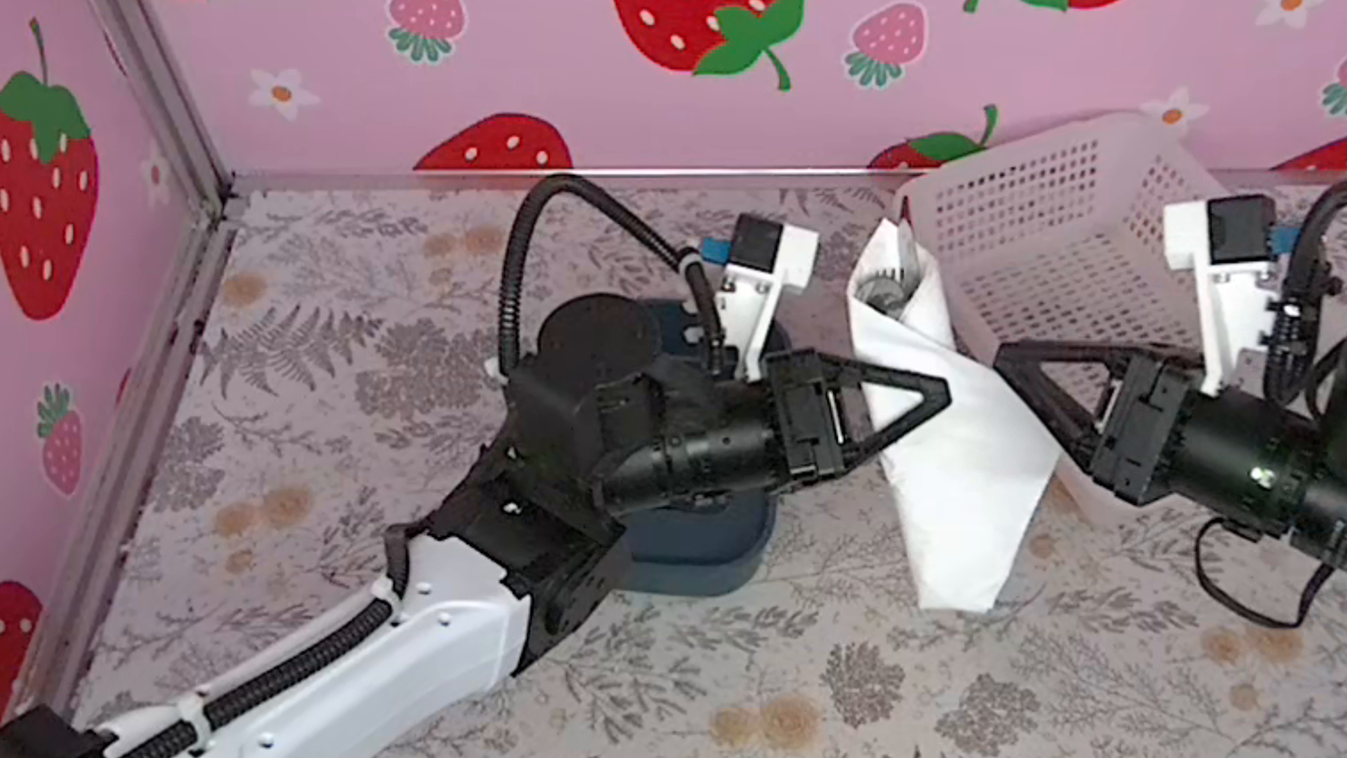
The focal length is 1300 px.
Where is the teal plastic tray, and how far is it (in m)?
(703, 547), 0.921 m
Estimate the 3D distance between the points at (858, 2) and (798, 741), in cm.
62.3
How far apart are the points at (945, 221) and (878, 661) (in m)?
0.39
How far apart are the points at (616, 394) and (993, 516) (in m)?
0.22
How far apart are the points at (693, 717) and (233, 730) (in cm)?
47.9
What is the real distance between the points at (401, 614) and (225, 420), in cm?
59.9
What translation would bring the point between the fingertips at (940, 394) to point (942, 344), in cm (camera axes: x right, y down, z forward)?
0.0, -2.7, -0.5
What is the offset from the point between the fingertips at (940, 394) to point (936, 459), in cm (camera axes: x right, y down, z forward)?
-0.3, 3.5, -1.0
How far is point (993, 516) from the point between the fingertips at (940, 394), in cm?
7.1
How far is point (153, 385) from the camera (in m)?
1.15
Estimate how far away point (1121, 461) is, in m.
0.59
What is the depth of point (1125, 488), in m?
0.58
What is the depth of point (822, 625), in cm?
95.5
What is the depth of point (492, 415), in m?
1.08
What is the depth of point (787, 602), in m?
0.97
